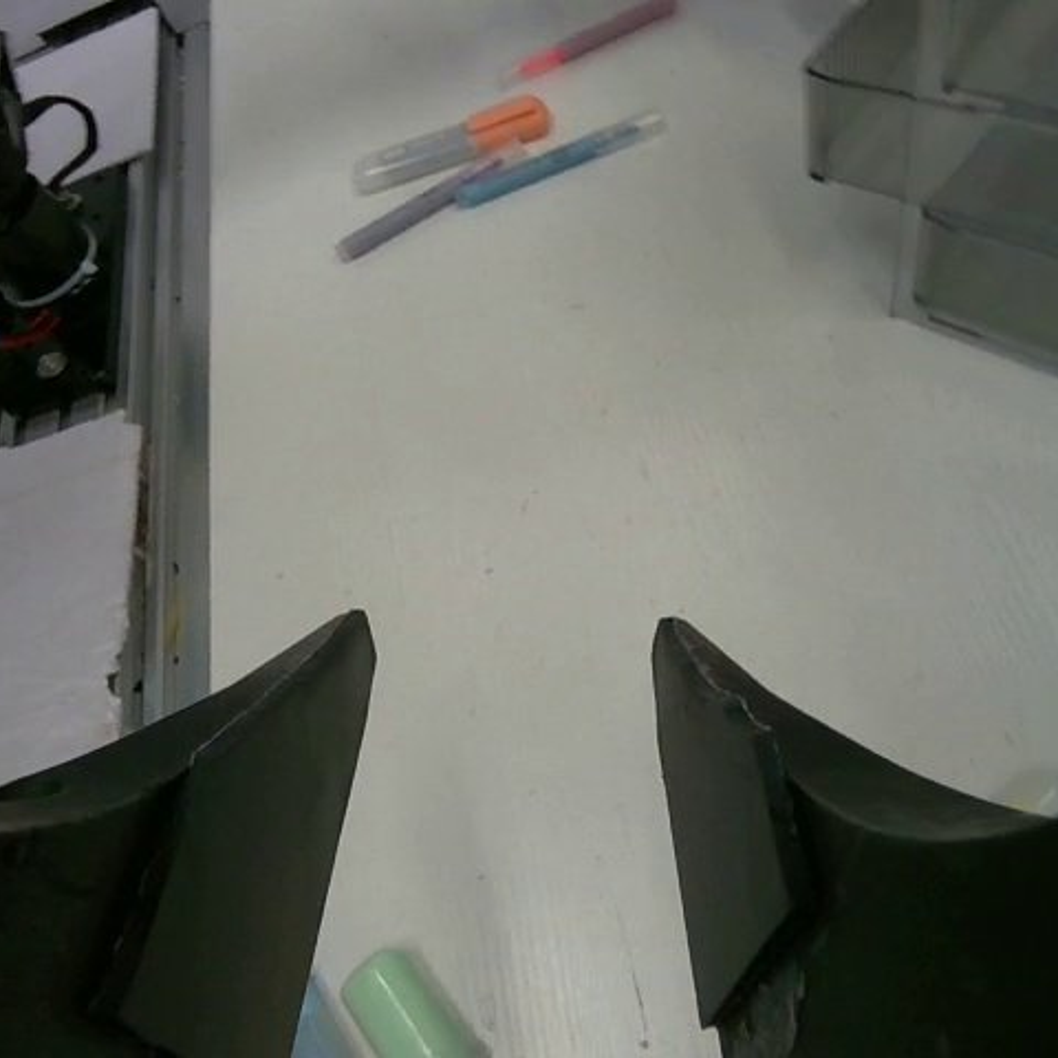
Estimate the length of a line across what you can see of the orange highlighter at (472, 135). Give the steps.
True size: about 11.9 cm
Edge pixels: (354, 175), (548, 111)
Size in pixels = sqrt((548 - 354)^2 + (175 - 111)^2) = 204 px
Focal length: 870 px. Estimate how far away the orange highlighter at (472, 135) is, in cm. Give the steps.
Depth = focal length * true size / size in pixels = 870 * 11.9 / 204 = 50.8 cm
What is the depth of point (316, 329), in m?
0.467
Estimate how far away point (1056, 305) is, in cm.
31.5
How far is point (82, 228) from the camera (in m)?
0.516
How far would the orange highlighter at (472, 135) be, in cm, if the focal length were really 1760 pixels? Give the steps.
Depth = focal length * true size / size in pixels = 1760 * 11.9 / 204 = 102.7 cm
